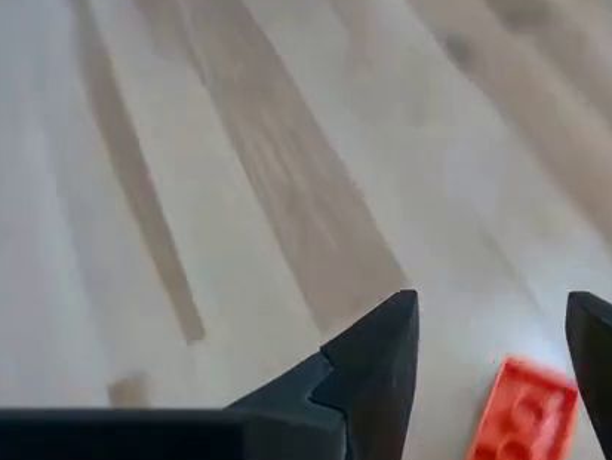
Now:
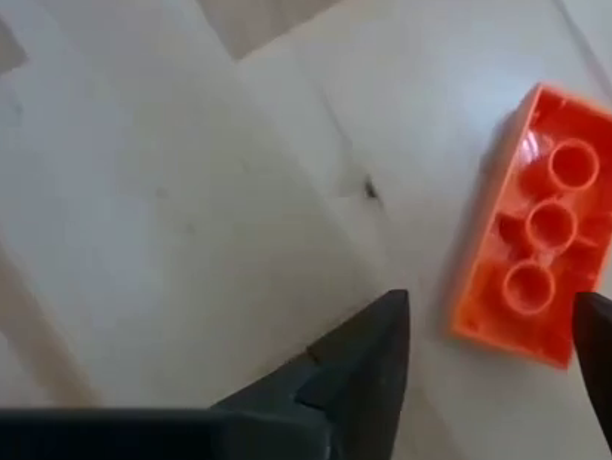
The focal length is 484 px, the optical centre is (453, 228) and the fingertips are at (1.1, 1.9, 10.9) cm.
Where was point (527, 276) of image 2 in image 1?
out of view
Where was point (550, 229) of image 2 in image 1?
[515, 456]
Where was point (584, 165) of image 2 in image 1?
[536, 414]
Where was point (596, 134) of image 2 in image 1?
[544, 391]
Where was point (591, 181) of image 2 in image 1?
[541, 425]
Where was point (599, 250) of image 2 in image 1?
out of view
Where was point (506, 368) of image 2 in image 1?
out of view
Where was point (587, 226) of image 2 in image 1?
[540, 457]
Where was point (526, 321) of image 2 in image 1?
out of view
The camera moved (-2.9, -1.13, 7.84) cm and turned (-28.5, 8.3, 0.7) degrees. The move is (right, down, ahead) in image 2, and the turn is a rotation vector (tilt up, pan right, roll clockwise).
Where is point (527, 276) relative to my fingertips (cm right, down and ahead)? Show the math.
Match in image 1: out of view, so can't triangulate
Depth by eye ≈ 12.1 cm
Right of the camera = (x − centre x) × depth / focal length = (527 − 453) × 12.1 / 484 = 1.8 cm
Down from the camera = (y − centre y) × depth / focal length = (276 − 228) × 12.1 / 484 = 1.2 cm
Offset = (right, down, depth) − fingertips = (1.8, 1.2, 12.1) − (1.1, 1.9, 10.9) = (0.7, -0.7, 1.2) cm
Is that point where the fingertips would close? maybe
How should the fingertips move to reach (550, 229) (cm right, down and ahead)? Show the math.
Match in image 1: (515, 456)
Lens distortion: small
Corrected for the turn = (515, 456) rotated by (28.5, -8.3, -0.7) degrees = (442, 199)
Disparity in x = 442 − 550 = -108 px
Pixels from centre = 442 − 453 = -11 px
Depth = (focal length × move right − pixels from centre × move ahead) / disparity = (484 × (-2.9) − (-11) × 7.84) / (-108) = (-1403.6 − (-86.24)) / (-108) = -1317.36 / (-108) = 12.2 cm
Right of the camera = (x − centre x) × depth / focal length = (550 − 453) × 12.2 / 484 = 2.4 cm
Down from the camera = (y − centre y) × depth / focal length = (229 − 228) × 12.2 / 484 = 0.0 cm
Offset = (right, down, depth) − fingertips = (2.4, 0.0, 12.2) − (1.1, 1.9, 10.9) = (1.3, -1.9, 1.3) cm
Is that point where the fingertips would close? no
